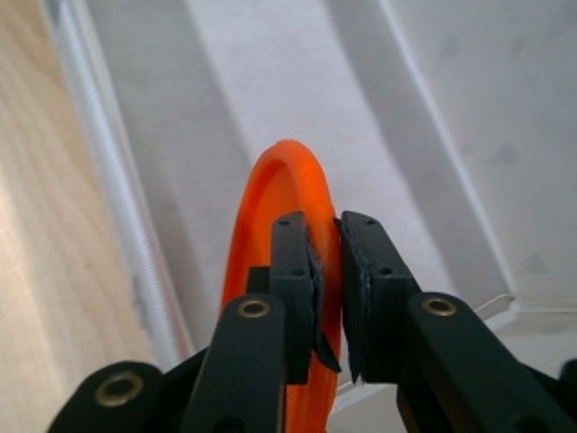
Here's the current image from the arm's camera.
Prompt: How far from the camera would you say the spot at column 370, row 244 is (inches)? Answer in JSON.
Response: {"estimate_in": 3.6}

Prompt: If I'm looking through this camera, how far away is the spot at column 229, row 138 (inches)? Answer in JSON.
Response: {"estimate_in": 12.4}

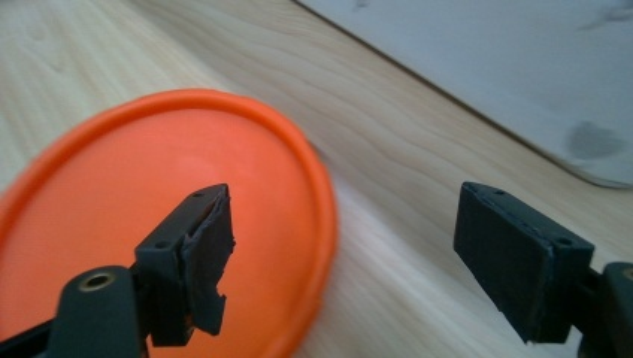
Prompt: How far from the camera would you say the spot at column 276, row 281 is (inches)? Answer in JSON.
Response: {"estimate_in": 4.8}

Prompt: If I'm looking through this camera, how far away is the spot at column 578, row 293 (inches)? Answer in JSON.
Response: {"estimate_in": 2.5}

